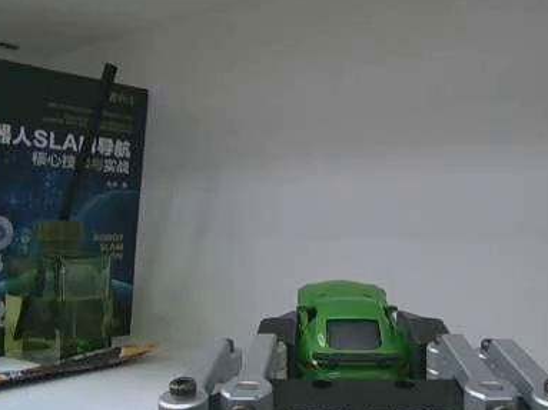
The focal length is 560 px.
point <325, 133> vs point <122, 60>, which is further away
=> Point <122, 60>.
Locate a dark book with one point.
=> <30, 206>
Give me the range from the camera to point <152, 116>. Measure in inches. Roughly is fine.
=> 23 inches.
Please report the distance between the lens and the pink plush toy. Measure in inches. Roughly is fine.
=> Not in view.
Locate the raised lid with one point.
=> Raised lid not visible.
